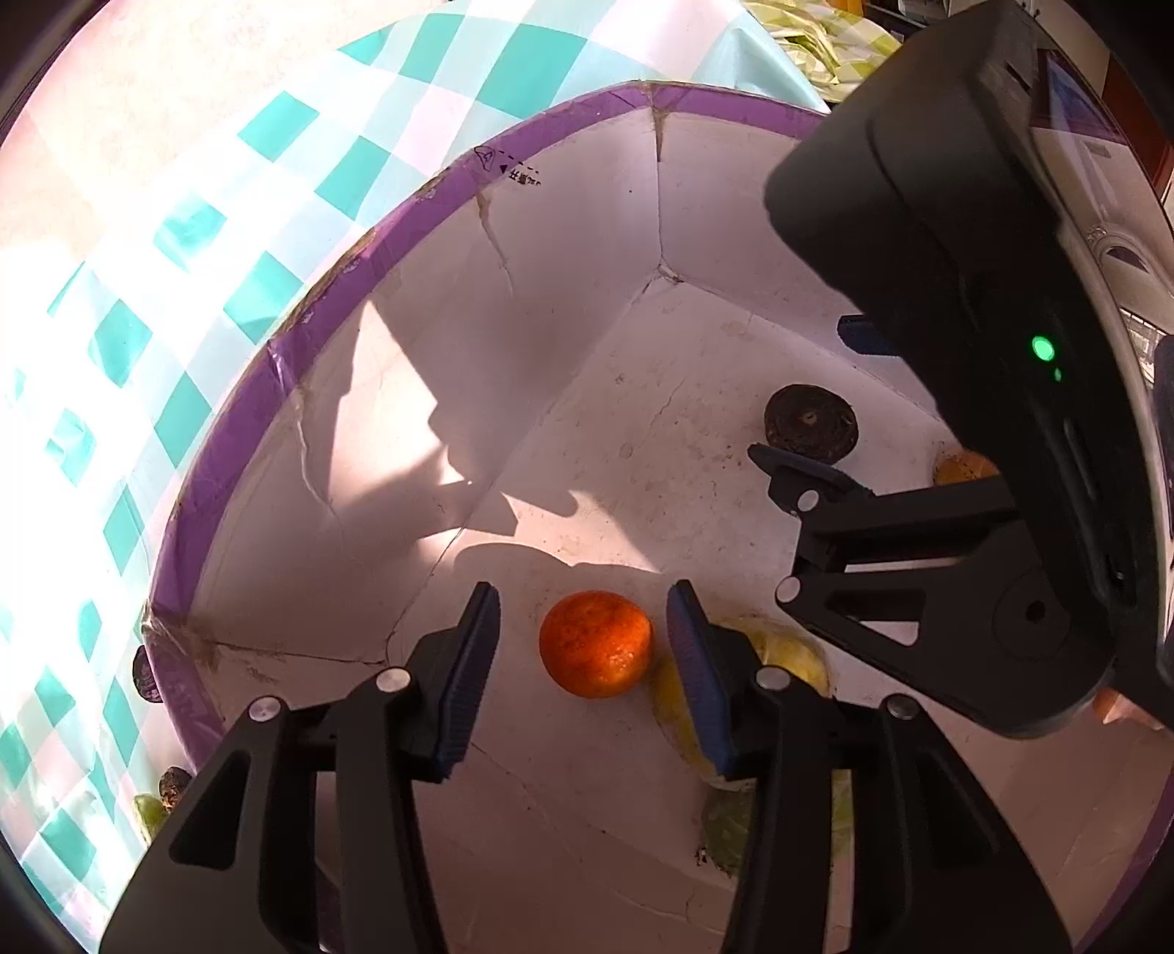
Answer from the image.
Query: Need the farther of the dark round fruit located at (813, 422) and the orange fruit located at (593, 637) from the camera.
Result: The dark round fruit
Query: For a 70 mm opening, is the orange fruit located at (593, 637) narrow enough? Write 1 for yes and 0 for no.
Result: 1
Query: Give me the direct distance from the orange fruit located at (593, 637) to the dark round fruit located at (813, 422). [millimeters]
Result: 116 mm
